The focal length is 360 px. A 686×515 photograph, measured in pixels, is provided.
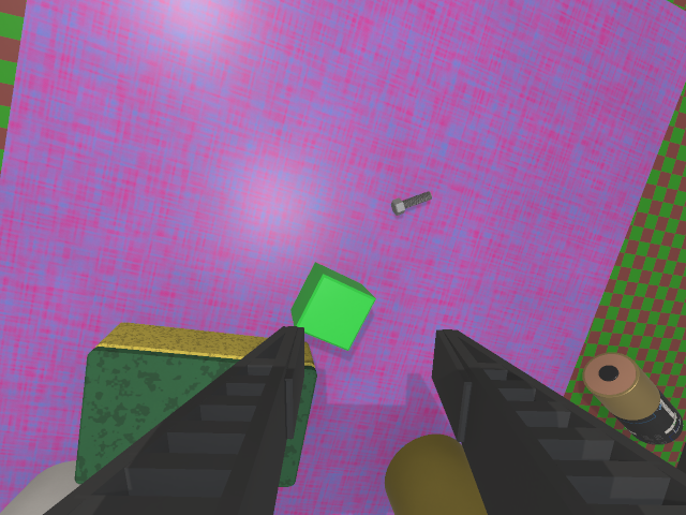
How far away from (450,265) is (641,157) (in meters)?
0.14

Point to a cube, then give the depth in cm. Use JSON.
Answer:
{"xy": [331, 307], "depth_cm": 17.5}

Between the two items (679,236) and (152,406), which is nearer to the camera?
(152,406)

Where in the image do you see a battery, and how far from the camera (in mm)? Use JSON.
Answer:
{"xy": [632, 398], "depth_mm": 226}

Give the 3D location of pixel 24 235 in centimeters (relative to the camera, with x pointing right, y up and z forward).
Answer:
(-14.7, 1.0, 16.8)

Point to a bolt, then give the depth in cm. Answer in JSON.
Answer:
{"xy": [409, 202], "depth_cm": 19.8}

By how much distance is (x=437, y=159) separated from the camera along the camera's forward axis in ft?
0.67

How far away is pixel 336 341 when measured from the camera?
179mm

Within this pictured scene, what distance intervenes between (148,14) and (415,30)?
12.6cm

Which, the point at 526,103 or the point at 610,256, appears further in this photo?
the point at 610,256

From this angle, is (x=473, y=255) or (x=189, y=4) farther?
(x=473, y=255)

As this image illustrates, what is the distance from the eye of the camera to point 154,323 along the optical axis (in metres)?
0.19

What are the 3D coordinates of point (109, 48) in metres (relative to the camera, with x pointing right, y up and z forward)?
(-0.103, 0.092, 0.162)

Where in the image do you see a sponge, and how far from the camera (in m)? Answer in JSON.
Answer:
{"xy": [159, 384], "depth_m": 0.159}

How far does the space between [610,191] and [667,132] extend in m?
0.05

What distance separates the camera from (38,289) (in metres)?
0.17

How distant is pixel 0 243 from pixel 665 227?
0.38m

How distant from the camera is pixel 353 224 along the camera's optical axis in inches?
7.87

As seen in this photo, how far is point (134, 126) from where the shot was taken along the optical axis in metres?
0.17

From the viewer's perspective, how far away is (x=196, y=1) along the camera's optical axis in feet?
0.54

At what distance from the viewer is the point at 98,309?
18.1 centimetres
